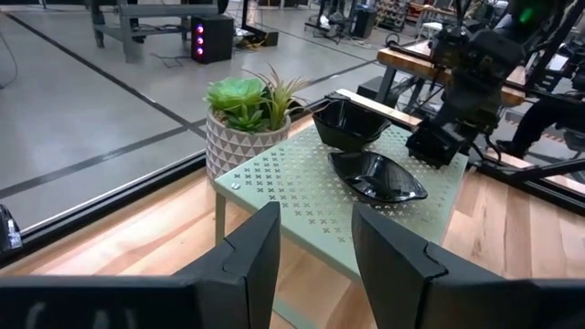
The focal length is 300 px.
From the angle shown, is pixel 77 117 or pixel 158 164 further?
pixel 77 117

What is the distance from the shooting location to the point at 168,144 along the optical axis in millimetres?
2025

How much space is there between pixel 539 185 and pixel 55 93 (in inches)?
118.53

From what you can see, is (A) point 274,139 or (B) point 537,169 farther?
(B) point 537,169

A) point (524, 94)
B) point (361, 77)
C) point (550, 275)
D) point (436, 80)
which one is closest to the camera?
point (550, 275)

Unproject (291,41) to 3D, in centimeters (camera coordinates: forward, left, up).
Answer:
(503.5, 5.5, 213.9)

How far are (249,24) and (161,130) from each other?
11.330 feet

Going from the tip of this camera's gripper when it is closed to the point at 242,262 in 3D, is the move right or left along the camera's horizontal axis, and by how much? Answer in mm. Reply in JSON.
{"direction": "left", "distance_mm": 21}

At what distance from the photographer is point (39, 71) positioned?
2.56 m

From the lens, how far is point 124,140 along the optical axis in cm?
198.2

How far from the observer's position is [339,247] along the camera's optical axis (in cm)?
26.4

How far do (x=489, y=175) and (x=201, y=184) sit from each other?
2.163 ft

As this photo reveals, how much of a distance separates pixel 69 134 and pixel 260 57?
2.70 meters

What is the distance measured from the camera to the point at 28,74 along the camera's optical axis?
2491mm

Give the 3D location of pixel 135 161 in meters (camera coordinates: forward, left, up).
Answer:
(1.822, 0.982, 0.035)

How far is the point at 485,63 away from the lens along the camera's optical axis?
373mm

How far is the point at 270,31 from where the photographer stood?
182.89 inches

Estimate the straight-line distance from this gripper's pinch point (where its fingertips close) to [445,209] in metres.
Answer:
0.28

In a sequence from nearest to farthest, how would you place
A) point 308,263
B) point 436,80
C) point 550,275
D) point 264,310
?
1. point 264,310
2. point 308,263
3. point 550,275
4. point 436,80

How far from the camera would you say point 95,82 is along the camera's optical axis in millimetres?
2591

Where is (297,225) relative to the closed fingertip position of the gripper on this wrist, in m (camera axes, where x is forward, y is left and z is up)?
(0.169, 0.007, -0.036)

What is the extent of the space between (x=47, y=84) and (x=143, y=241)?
2.83m

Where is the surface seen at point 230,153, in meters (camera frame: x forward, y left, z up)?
(0.438, 0.094, 0.019)

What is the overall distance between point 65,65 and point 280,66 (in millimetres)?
2296

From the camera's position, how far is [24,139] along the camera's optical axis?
1807mm

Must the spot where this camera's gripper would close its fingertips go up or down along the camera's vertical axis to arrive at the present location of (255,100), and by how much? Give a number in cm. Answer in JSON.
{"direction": "up", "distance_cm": 11.9}

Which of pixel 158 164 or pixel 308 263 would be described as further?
pixel 158 164
